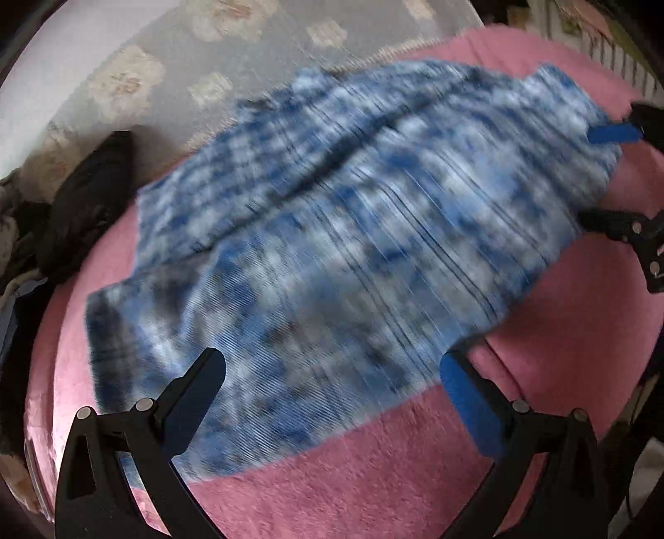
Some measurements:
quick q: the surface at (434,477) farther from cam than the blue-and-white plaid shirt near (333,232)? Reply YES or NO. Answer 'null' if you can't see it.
NO
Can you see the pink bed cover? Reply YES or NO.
YES
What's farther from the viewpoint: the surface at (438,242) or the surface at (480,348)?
surface at (438,242)
